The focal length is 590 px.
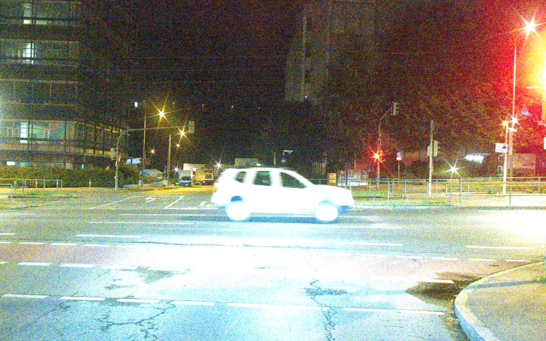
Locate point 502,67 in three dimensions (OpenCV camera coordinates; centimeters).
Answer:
(1912, -821, 4892)

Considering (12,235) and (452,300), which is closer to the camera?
(452,300)

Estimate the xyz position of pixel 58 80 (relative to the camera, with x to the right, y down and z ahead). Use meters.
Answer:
(-21.65, -8.62, 58.89)

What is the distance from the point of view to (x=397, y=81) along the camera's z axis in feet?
177

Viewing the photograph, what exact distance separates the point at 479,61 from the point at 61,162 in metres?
41.6

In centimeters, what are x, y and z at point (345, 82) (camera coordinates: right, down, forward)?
(664, -768, 5381)

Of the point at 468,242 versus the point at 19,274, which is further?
the point at 468,242

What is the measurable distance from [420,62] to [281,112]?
14.4m

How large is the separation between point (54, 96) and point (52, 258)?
5264cm

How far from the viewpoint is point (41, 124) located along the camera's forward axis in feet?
193

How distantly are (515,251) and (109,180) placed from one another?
159 feet

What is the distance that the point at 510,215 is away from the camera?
66.5 ft

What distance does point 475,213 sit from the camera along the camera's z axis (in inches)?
829

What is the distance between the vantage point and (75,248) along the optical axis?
11404mm

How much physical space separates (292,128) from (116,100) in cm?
2712

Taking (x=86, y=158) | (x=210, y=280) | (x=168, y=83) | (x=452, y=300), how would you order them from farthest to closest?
(x=86, y=158), (x=168, y=83), (x=210, y=280), (x=452, y=300)

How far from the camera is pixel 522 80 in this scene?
49601 millimetres

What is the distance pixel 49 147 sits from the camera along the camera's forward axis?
193 ft

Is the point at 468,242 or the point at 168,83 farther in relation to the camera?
the point at 168,83

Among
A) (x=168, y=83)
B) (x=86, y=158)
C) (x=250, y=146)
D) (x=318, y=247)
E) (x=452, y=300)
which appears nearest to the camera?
(x=452, y=300)

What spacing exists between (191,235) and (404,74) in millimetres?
43803

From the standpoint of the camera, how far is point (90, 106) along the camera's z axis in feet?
200

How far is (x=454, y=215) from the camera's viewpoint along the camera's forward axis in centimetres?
2063
